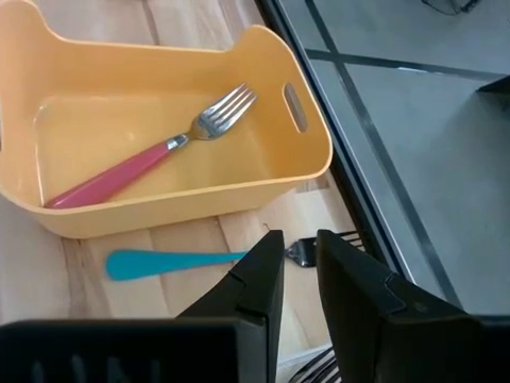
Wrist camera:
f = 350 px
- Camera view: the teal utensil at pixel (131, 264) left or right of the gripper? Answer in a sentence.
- Measured against the claw, the teal utensil at pixel (131, 264) lies left.
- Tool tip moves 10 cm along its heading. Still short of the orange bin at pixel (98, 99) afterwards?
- yes
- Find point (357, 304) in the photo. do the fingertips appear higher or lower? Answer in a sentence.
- In the photo, the fingertips appear higher than point (357, 304).
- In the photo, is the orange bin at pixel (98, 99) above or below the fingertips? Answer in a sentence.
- In the photo, the orange bin at pixel (98, 99) is above the fingertips.
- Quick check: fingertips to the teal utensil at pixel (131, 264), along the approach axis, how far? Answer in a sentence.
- To be level with the teal utensil at pixel (131, 264), the gripper must still advance 10.4 cm.
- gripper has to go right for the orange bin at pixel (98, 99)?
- no
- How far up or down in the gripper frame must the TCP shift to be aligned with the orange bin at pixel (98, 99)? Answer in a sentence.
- The up/down offset of the orange bin at pixel (98, 99) from the tool axis, in the gripper's frame, is 2.7 cm up.
